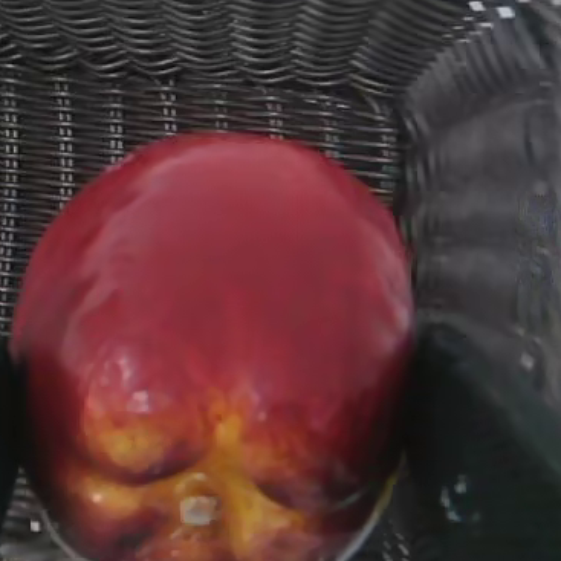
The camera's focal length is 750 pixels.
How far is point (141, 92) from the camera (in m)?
0.283
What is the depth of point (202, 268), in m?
0.099
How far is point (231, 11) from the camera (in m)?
0.236
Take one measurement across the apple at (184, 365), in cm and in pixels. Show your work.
Real span ≈ 5.7 cm
Edges: (10, 342), (398, 395)
Span in the image = sqrt((398 - 10)^2 + (395 - 342)^2) = 392 px
